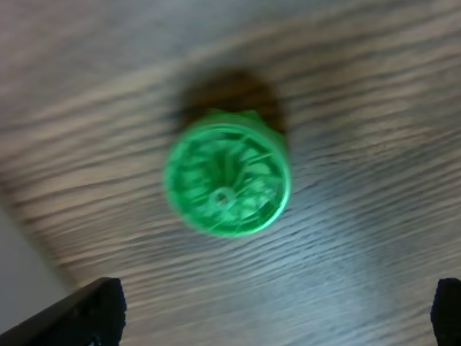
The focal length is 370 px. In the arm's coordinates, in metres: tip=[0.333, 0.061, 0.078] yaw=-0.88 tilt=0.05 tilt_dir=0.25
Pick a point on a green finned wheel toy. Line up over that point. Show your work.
Green finned wheel toy: pixel (228, 168)
Spot straight below the gripper: (270, 196)
Offset right in the picture ≈ -0.016 m
Offset up in the picture ≈ 0.012 m
Picture right, in the arm's axes = (cos(yaw), sin(yaw)) = (cos(-0.88), sin(-0.88)) = (0.637, -0.771)
Picture up, in the arm's axes = (-sin(yaw), cos(yaw)) = (0.771, 0.637)
Move = offset right * picture right + offset up * picture up = -0.016 * (0.637, -0.771) + 0.012 * (0.771, 0.637) = (-0.001, 0.020) m
New position = tip + move = (0.333, 0.061) + (-0.001, 0.020) = (0.332, 0.081) m
Length of the move = sqrt((-0.001)^2 + 0.020^2) = 0.02002 m
Already lined up (within 0.02 m)? 0.02002 >= 0.02, so no
